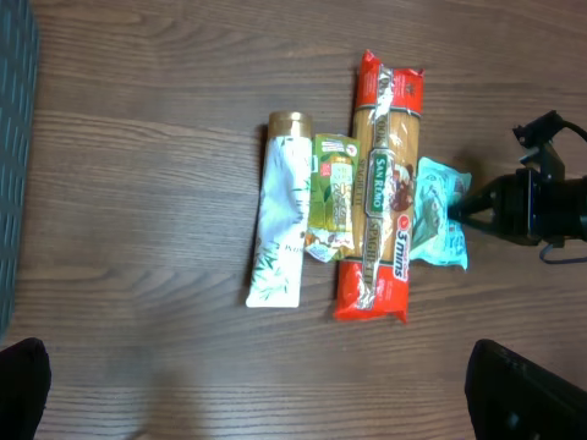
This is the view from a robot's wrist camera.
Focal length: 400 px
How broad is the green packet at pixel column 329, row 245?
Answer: 4.3 cm.
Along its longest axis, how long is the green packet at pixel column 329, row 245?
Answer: 13.8 cm.
